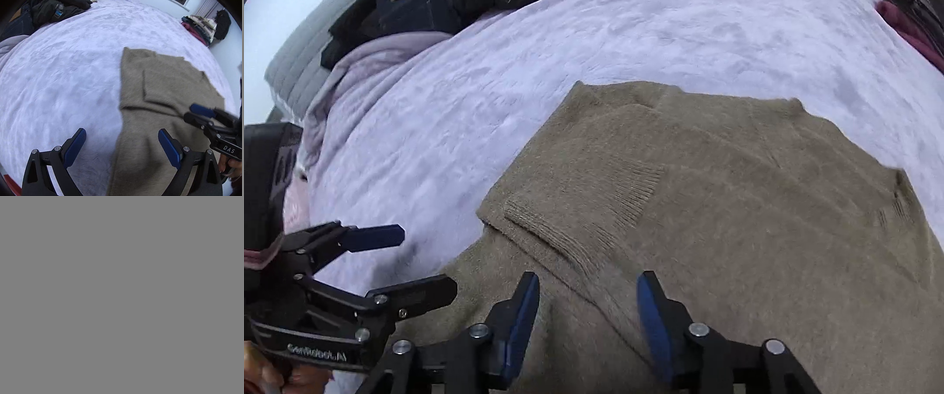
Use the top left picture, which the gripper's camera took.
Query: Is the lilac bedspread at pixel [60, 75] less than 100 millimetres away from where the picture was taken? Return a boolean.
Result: False
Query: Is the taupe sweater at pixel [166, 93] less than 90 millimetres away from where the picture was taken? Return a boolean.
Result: False
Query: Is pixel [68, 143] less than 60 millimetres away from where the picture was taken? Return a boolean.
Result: False
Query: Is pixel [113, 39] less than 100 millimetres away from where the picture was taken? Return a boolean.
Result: False
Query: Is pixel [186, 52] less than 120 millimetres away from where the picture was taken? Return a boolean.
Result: False
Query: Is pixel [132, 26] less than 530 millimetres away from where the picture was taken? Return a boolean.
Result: True
